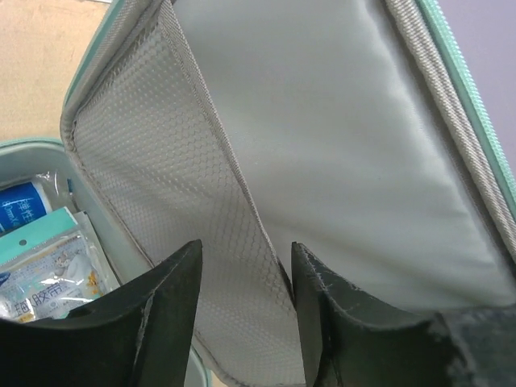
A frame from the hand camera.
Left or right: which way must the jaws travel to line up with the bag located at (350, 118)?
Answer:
Right.
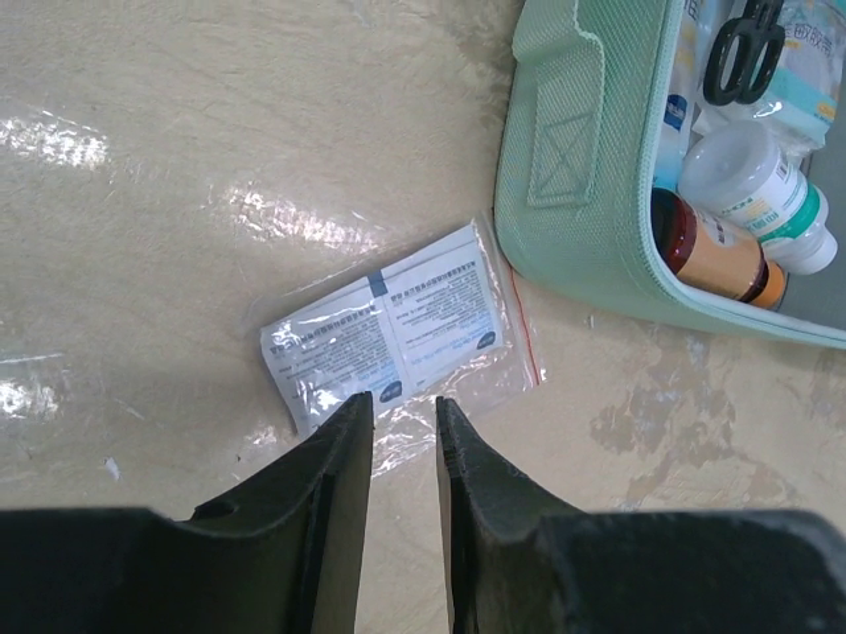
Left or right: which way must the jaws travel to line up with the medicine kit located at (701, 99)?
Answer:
Right.
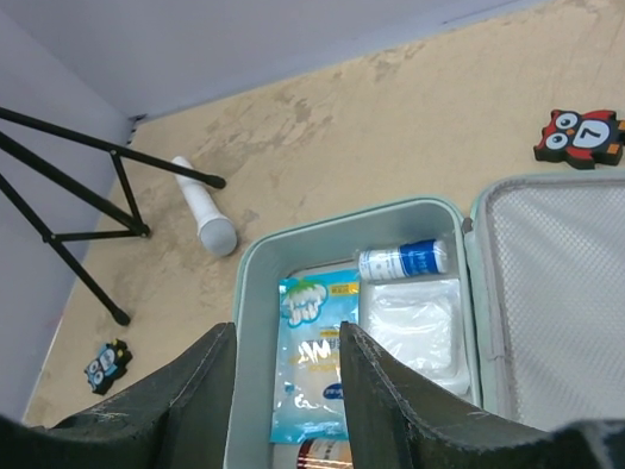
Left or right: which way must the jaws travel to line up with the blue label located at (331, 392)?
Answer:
Right.
